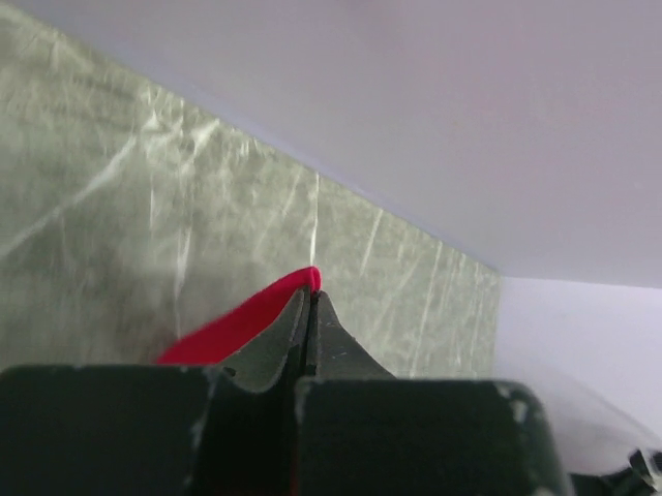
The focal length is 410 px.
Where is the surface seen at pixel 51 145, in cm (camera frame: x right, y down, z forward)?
(-9.9, -3.8, 14.2)

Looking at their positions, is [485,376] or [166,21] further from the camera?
[485,376]

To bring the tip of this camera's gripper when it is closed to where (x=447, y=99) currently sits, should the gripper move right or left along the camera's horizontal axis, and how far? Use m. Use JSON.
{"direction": "right", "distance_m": 0.053}

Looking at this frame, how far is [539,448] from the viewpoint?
30mm

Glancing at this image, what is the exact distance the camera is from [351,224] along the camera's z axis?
306 millimetres

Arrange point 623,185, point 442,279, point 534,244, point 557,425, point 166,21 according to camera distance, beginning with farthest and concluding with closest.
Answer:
point 557,425 → point 442,279 → point 534,244 → point 623,185 → point 166,21

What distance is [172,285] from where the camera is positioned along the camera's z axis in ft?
0.608

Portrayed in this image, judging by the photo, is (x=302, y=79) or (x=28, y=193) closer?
(x=28, y=193)

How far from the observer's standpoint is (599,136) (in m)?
0.176

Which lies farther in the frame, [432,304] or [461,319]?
[461,319]

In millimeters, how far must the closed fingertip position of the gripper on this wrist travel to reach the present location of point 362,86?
86

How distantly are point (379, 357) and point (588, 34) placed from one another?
0.945 ft

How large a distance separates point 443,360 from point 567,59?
418mm

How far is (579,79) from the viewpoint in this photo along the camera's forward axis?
13.7cm

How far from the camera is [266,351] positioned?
0.088 metres

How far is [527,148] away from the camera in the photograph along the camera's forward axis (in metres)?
0.196

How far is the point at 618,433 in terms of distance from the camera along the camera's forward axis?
2.039 feet

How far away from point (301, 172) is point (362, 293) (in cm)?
11.9

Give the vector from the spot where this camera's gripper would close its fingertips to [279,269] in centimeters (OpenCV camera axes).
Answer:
(-2.4, -0.7, 9.5)

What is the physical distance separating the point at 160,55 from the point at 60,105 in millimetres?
42

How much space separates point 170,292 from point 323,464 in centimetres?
17.1

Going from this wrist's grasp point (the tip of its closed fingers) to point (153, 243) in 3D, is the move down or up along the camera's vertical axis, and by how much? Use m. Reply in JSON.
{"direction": "up", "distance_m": 0.021}

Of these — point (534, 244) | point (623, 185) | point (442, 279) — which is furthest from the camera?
point (442, 279)

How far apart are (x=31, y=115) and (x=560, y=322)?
767 millimetres

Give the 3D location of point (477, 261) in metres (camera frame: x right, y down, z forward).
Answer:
(0.217, 0.017, 0.594)

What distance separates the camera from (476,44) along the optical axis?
0.127m

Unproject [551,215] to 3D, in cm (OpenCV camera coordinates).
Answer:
(17.2, -2.7, 31.0)
